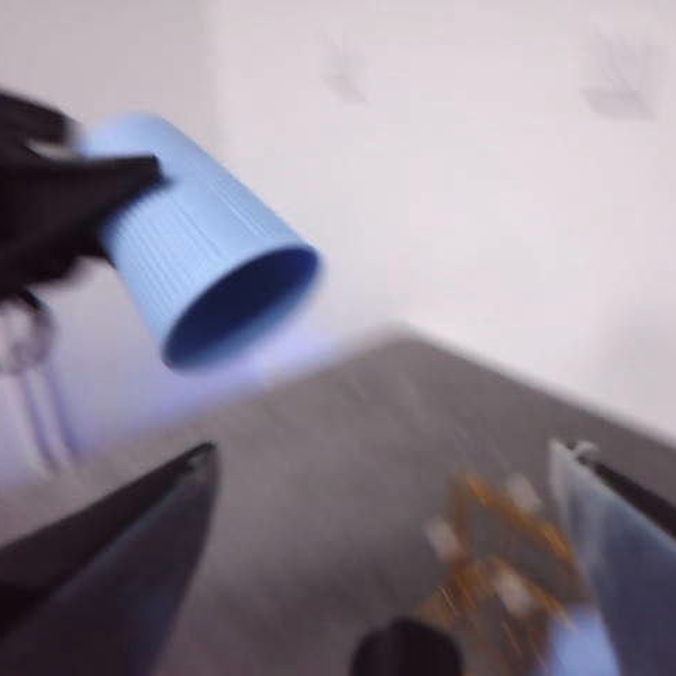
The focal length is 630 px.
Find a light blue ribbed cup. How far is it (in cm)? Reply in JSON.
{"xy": [213, 268], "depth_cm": 27.3}
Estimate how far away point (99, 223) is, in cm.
31.1
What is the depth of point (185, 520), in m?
0.111
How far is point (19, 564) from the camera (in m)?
0.080
